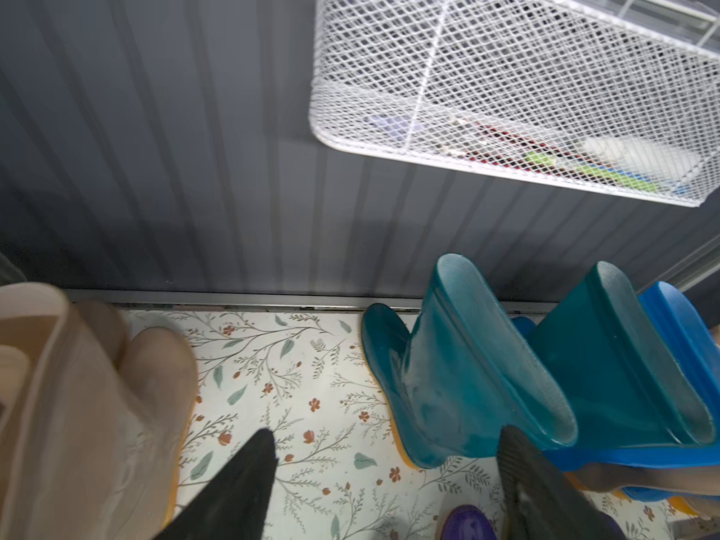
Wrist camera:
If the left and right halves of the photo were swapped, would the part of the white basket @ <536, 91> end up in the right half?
no
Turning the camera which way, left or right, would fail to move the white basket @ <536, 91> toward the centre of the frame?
left
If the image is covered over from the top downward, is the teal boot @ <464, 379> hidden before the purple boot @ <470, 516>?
yes
